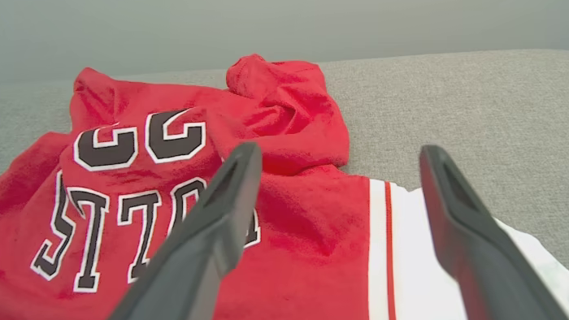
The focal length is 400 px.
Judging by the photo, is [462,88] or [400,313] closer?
[400,313]

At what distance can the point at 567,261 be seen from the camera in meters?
0.222

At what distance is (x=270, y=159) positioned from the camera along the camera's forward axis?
266mm

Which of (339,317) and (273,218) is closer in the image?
(339,317)

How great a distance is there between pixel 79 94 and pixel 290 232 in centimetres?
25.8

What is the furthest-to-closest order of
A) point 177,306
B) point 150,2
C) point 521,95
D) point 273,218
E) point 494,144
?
point 150,2 → point 521,95 → point 494,144 → point 273,218 → point 177,306

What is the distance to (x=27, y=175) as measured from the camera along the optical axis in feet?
0.971

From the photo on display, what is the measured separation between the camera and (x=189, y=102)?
0.347 metres

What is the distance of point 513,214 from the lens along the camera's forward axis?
24.9cm

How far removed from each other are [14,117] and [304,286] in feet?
1.164

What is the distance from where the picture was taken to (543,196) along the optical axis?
257 millimetres

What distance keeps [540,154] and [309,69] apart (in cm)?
22.2

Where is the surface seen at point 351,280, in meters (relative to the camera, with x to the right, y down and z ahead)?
(0.039, 0.068, 0.230)

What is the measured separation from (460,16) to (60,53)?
68.0 cm

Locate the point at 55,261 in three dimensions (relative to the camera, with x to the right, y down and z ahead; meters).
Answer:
(-0.139, 0.061, 0.263)

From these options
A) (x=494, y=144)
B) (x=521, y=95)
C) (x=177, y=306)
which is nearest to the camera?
(x=177, y=306)

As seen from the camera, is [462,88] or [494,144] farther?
[462,88]

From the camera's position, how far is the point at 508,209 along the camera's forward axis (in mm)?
252

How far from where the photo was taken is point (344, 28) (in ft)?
2.004

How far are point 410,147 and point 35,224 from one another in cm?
26.7

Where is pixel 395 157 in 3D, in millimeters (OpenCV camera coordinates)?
(85, -1, 298)

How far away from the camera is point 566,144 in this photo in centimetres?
29.0

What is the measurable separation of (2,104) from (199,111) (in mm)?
296
